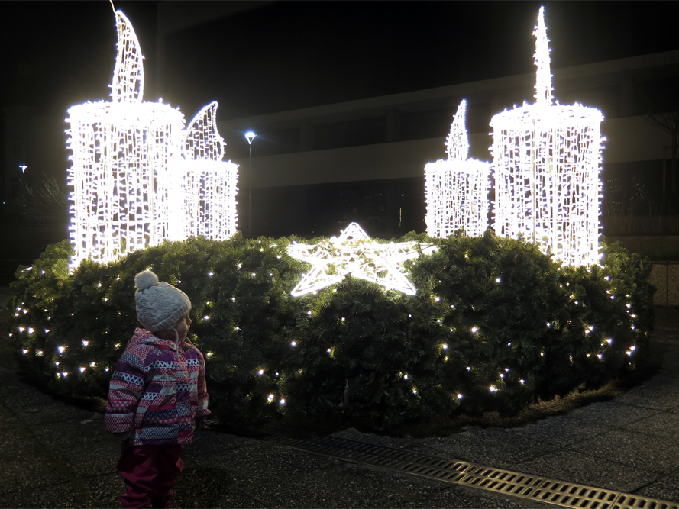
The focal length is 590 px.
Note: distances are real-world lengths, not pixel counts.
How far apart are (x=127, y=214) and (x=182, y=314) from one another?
4.24m

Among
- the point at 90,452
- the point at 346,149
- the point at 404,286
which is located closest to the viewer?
the point at 90,452

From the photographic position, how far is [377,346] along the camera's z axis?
528 cm

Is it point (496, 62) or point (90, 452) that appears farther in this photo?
point (496, 62)

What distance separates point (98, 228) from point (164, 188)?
89 centimetres

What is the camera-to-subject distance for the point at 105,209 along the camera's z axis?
6856 mm

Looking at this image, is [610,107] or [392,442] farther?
[610,107]

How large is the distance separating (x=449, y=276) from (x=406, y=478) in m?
2.08

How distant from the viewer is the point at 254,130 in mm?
36495

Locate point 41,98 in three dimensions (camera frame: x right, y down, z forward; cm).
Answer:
(-2407, -1266, 4843)

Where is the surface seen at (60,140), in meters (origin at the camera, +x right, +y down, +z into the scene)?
(-16.55, -6.80, 35.55)

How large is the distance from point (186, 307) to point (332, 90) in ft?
103

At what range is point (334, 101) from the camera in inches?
1308

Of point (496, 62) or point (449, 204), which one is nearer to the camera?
point (449, 204)

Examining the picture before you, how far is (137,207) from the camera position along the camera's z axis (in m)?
7.01

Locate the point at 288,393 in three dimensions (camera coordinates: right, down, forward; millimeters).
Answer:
(-450, 1225, 5230)

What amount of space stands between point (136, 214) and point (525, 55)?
969 inches

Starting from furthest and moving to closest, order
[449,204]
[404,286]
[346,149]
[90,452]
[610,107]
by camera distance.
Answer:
[346,149]
[610,107]
[449,204]
[404,286]
[90,452]

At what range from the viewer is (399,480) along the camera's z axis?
4059 millimetres

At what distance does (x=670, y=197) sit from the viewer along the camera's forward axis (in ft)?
60.2

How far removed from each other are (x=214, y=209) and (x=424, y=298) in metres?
8.72

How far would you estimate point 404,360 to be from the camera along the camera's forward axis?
5.23m

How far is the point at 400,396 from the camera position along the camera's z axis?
518cm
